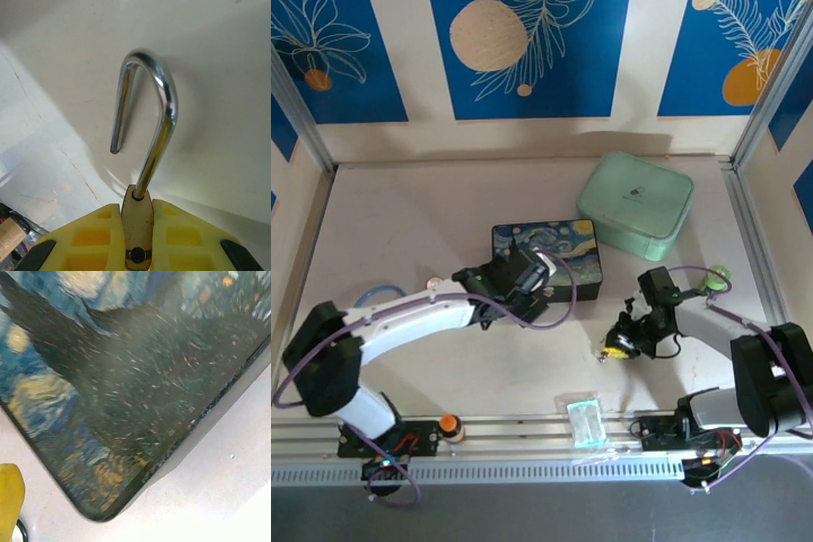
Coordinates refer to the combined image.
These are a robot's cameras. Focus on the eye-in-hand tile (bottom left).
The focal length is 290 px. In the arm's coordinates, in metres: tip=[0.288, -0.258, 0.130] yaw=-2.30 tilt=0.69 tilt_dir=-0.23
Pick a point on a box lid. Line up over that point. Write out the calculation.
Box lid: at (148, 340)
Going straight down, the gripper lands at: (229, 438)
Error right in the picture: about -0.017 m
Error up in the picture: about 0.051 m
Picture right, in the arm's axes = (cos(yaw), sin(yaw)) = (cos(-2.30), sin(-2.30)) = (-0.666, -0.746)
Picture up, in the arm's axes = (-sin(yaw), cos(yaw)) = (0.746, -0.666)
Move = error right * picture right + error up * picture up = -0.017 * (-0.666, -0.746) + 0.051 * (0.746, -0.666) = (0.049, -0.021) m
Goal = tip + move = (0.288, -0.258) + (0.049, -0.021) = (0.337, -0.279) m
Length of the move = sqrt(0.049^2 + (-0.021)^2) = 0.053 m
Lined up before the move (within 0.02 m)? 0.053 >= 0.02, so no
